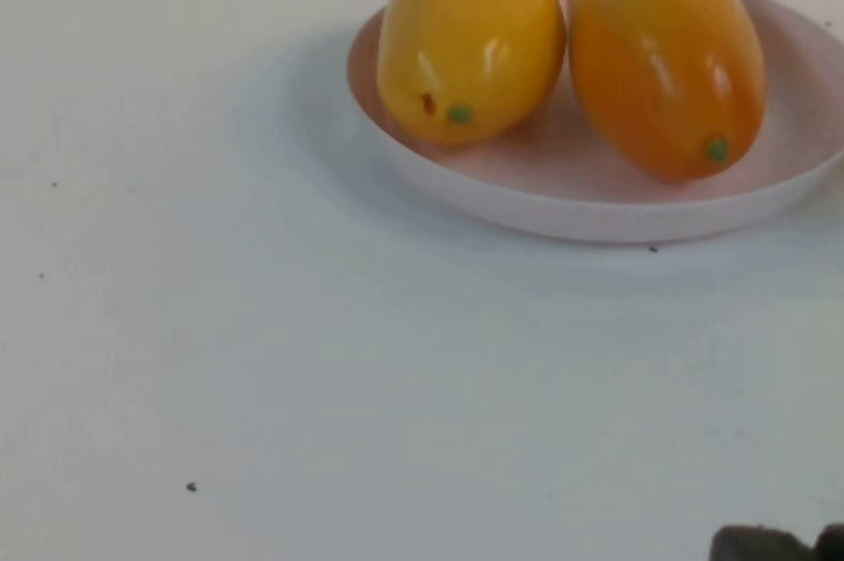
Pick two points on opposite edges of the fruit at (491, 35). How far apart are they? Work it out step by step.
Real span ≈ 6.1 cm
Edges: (381, 35), (564, 35)
Span in pixels = 564 - 381 = 183 px
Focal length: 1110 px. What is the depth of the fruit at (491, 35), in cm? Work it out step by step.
Distance = focal length × real span / span in pixels = 1110 × 6.1 / 183 = 37.0 cm
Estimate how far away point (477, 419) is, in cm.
30.2
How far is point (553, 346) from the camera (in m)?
0.324
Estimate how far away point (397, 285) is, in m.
0.346
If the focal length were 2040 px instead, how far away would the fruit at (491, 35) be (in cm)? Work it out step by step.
Distance = focal length × real span / span in pixels = 2040 × 6.1 / 183 = 68.0 cm
